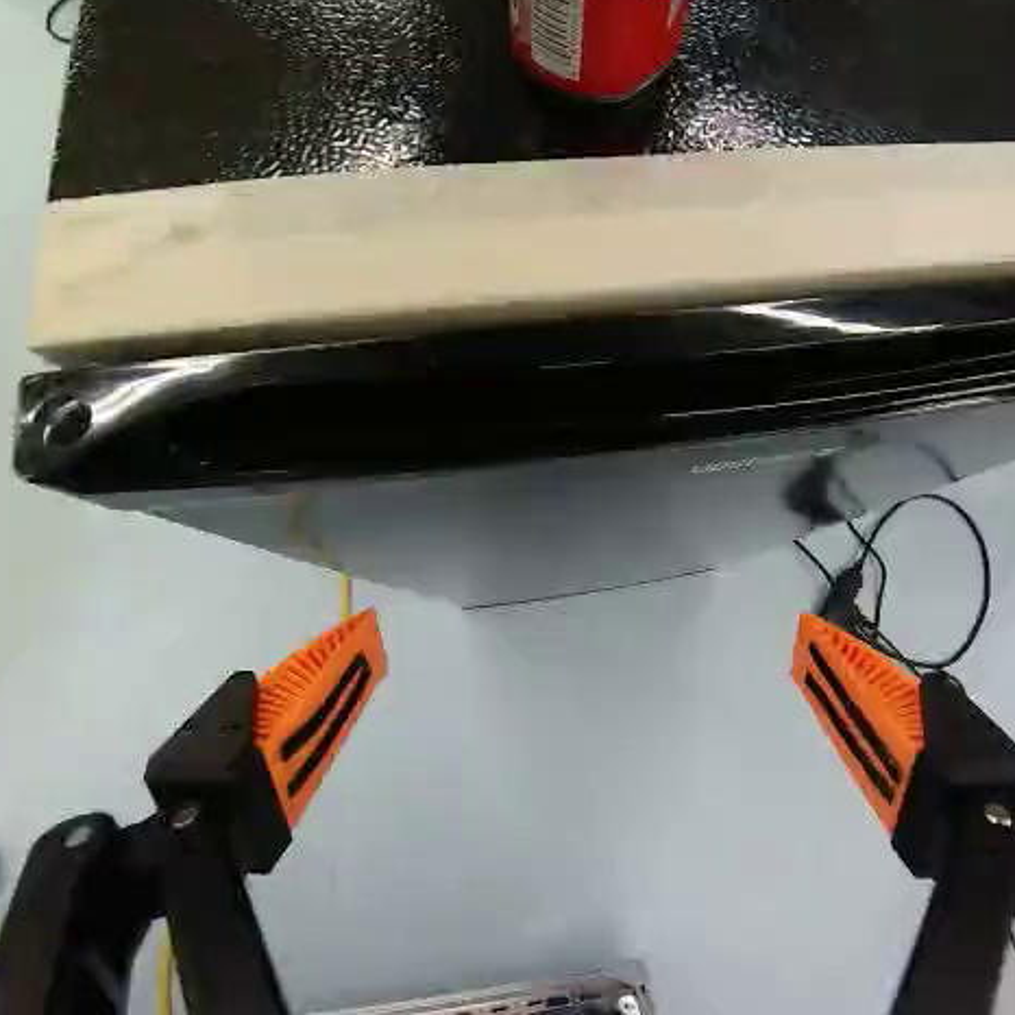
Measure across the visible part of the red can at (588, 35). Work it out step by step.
Actual size ≈ 5.5 cm
Opposite edges: (510, 35), (680, 35)
Size in the image = 680 - 510 = 170 px
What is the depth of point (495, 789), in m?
0.844
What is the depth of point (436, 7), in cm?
18.2
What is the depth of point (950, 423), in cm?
21.4
